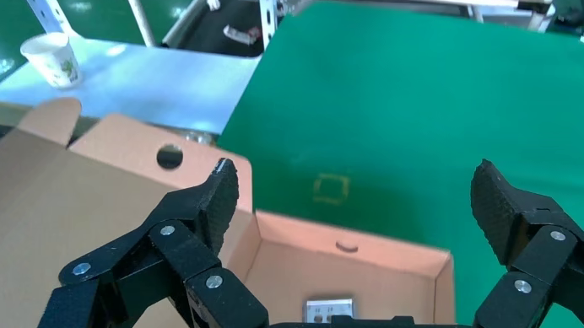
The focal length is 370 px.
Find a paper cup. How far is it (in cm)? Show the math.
Position in the image: (45, 50)
Opposite edges: (41, 35), (59, 87)
Apparent size = √((59 − 41)² + (87 − 35)²) = 55 px
Real size ≈ 10.1 cm
Depth = focal length × real size ÷ apparent size = 370 × 10.1 ÷ 55 = 67.9 cm
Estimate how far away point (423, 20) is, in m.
0.707
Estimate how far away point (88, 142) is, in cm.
34.0
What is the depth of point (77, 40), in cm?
82.7
